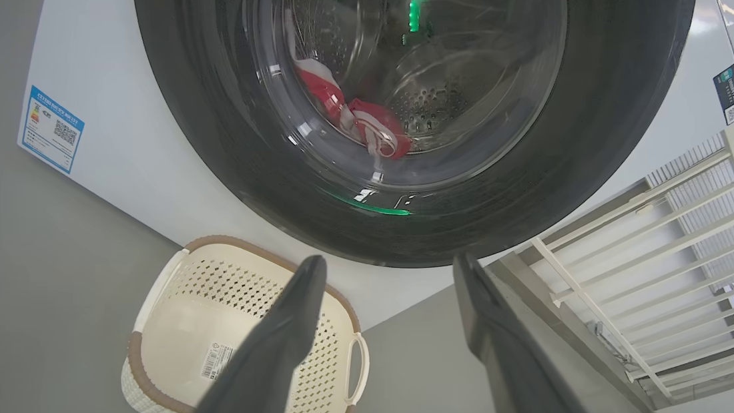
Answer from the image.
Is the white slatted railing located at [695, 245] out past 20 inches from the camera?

yes

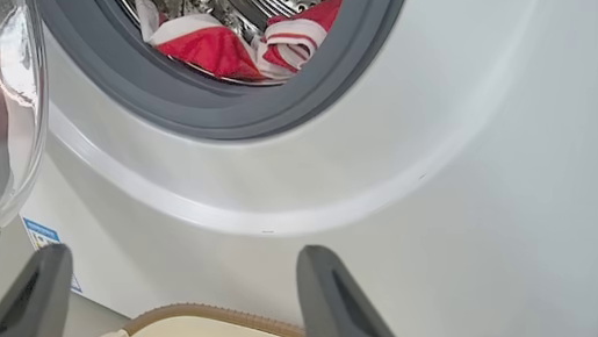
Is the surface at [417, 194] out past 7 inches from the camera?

yes

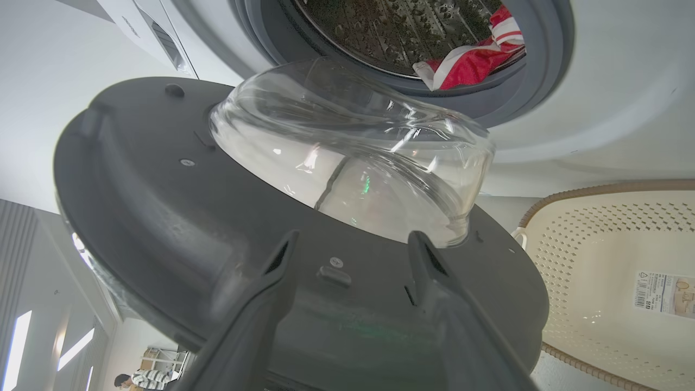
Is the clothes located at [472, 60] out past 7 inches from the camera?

yes

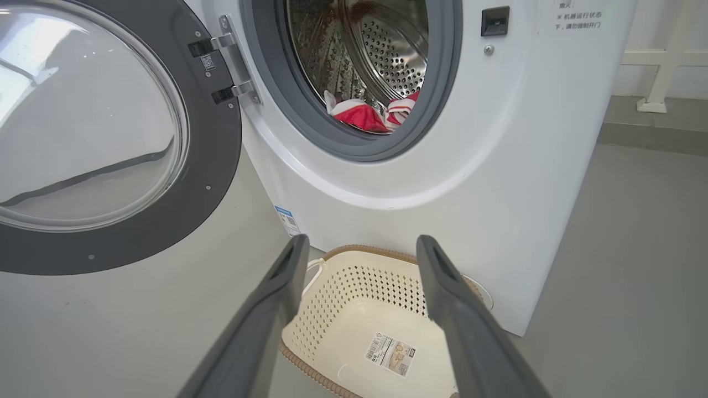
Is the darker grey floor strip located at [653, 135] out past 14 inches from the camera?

yes

